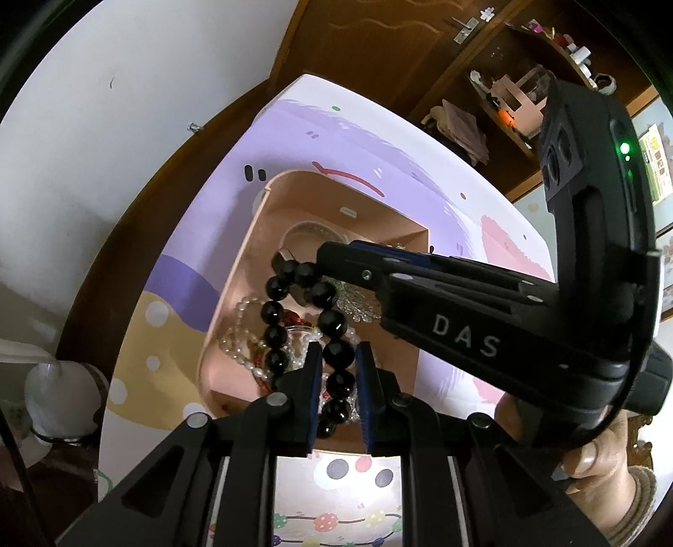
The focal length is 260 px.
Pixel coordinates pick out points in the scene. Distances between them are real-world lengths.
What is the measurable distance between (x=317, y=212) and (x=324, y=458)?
19.4 cm

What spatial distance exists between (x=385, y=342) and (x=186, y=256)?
160 mm

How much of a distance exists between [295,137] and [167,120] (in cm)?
75.0

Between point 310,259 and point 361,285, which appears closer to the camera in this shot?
point 361,285

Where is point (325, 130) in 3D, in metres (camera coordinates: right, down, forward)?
(-0.012, -0.186, 0.270)

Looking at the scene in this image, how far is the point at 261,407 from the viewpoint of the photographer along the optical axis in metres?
0.073

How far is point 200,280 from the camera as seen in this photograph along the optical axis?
0.542ft

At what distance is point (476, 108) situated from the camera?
3.325 ft

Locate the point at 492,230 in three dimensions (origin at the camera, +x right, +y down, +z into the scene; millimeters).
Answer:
(254, -90, 357)

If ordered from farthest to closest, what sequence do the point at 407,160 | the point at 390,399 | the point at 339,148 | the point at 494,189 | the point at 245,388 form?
the point at 494,189 > the point at 407,160 > the point at 339,148 > the point at 245,388 > the point at 390,399

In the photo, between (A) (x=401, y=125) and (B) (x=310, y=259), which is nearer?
(B) (x=310, y=259)

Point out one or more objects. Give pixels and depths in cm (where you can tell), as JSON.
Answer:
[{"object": "peach jewelry box", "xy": [235, 290]}, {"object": "black bead bracelet", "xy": [310, 320]}, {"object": "pastel purple mat", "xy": [399, 185], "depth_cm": 28.7}]

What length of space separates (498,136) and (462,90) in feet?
1.096

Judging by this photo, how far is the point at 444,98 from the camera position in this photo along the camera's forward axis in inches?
40.84

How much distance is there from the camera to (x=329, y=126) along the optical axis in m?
0.276

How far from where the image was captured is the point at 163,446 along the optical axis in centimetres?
5.1

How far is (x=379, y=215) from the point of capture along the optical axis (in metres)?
0.201

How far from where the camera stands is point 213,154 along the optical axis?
0.918 meters
